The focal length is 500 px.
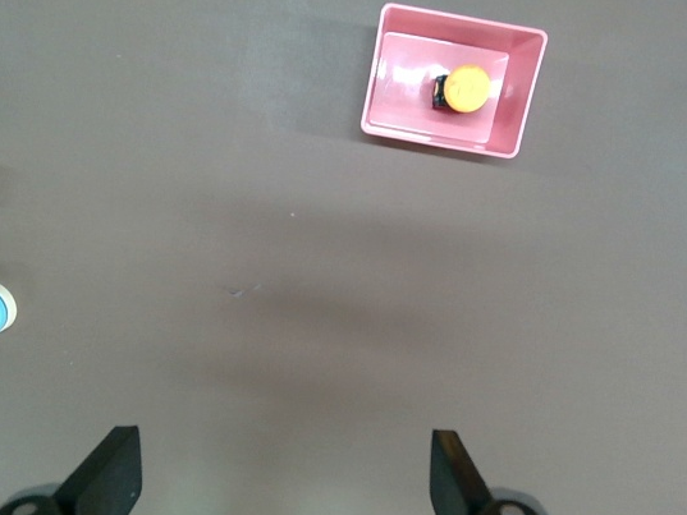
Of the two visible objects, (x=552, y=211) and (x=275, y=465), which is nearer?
(x=552, y=211)

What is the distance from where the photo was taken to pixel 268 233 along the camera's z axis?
1.778ft

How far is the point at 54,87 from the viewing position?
49.8 centimetres

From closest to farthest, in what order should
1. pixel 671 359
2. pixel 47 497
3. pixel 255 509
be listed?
1. pixel 47 497
2. pixel 671 359
3. pixel 255 509

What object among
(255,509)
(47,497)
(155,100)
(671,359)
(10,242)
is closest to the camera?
(47,497)

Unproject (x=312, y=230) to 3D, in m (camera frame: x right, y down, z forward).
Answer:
(-0.034, -0.029, 0.542)

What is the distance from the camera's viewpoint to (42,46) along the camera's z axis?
488mm

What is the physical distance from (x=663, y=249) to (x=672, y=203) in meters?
0.051

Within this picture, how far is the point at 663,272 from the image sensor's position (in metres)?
0.559

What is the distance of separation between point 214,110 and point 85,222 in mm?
192

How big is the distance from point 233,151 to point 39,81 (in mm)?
212

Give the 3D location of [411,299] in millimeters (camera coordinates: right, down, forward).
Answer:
(76, 48, 563)

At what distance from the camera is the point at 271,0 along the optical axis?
0.483 meters

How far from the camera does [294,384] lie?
23.16 inches

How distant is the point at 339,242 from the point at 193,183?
0.557 ft

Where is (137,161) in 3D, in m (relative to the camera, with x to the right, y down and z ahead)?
(-0.220, -0.102, 0.519)

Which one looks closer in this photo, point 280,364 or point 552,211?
point 552,211

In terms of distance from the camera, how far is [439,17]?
0.437m

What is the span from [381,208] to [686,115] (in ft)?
1.059

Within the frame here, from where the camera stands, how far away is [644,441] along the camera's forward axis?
0.614 meters

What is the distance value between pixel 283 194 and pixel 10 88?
0.303 metres

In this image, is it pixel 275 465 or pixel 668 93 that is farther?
pixel 275 465

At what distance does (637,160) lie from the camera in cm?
52.8
